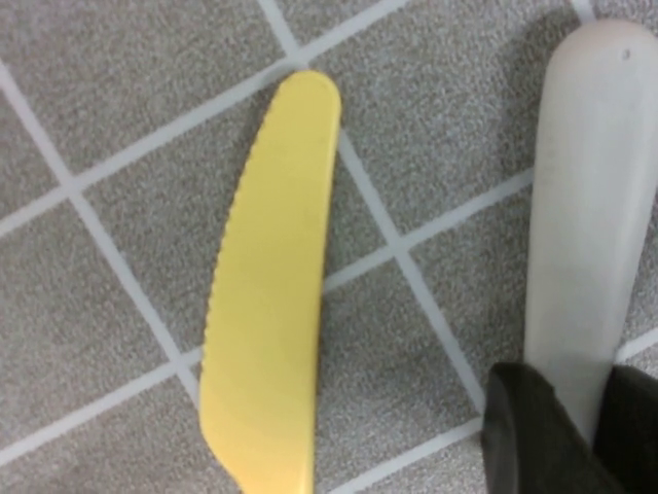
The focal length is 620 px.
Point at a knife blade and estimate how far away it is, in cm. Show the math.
Position in the image: (268, 310)
Edges: (214, 277), (321, 285)
Apparent size = sqrt((321 - 214)**2 + (285 - 277)**2) = 107 px
Actual size ~ 2.1 cm
Depth = focal length * actual size / apparent size = 620 * 2.1 / 107 = 12.2 cm
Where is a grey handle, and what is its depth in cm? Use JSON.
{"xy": [596, 206], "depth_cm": 10.5}
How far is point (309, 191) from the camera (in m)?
0.117
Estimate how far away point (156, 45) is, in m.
0.121
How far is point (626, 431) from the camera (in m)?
0.101
